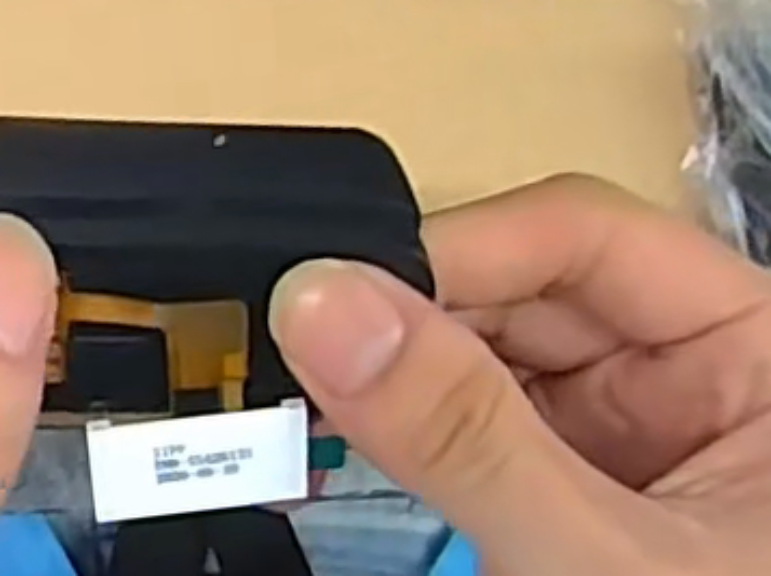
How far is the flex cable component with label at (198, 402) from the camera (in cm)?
18.2
